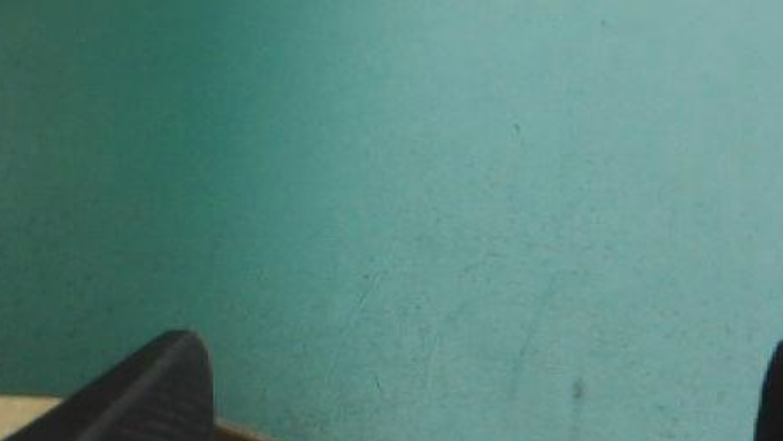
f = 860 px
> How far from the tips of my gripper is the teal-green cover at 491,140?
I'd put it at 14.4in.
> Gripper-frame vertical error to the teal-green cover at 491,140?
Shift 3.3in down.
